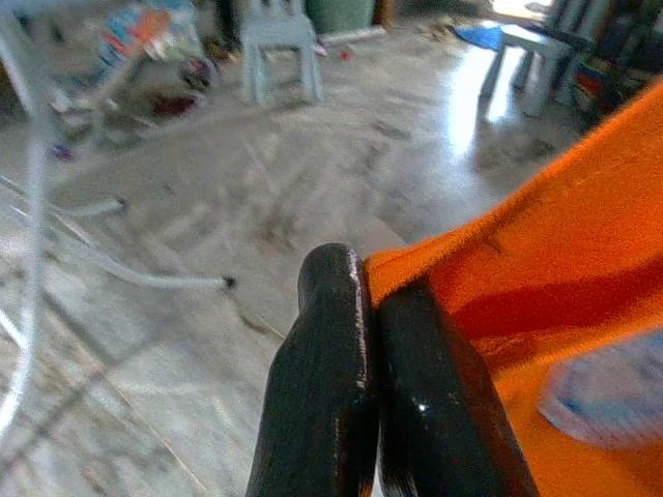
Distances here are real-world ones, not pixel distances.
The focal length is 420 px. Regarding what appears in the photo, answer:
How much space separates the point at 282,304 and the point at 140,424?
36.7 centimetres

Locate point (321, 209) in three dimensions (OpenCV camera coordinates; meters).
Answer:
(-0.039, -0.116, 1.227)

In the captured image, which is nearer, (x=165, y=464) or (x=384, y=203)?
(x=165, y=464)

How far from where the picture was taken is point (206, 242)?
3.645 ft

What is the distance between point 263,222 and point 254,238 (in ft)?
0.231

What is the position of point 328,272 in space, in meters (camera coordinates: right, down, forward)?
(-0.001, 0.004, 0.080)

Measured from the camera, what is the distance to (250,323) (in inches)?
36.86

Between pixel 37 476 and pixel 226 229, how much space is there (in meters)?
0.654

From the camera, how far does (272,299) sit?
985 millimetres

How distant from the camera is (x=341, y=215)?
1208 mm

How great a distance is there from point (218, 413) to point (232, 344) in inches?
5.88

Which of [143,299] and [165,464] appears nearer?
[165,464]

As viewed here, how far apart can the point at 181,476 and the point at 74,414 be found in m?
0.250

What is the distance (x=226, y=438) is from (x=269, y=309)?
29.2cm

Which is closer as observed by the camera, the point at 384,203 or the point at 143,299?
the point at 143,299

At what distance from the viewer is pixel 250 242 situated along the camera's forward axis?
111.7 cm

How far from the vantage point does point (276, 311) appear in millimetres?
964

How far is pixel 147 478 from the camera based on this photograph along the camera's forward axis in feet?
2.352

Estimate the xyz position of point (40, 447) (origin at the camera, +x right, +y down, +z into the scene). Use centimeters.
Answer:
(-52.2, 35.2, 74.5)

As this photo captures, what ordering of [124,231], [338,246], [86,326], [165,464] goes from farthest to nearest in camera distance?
[124,231], [86,326], [165,464], [338,246]

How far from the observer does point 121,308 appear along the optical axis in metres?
0.952

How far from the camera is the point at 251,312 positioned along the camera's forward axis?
95.9cm

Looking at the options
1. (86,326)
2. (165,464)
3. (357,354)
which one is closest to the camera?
(357,354)
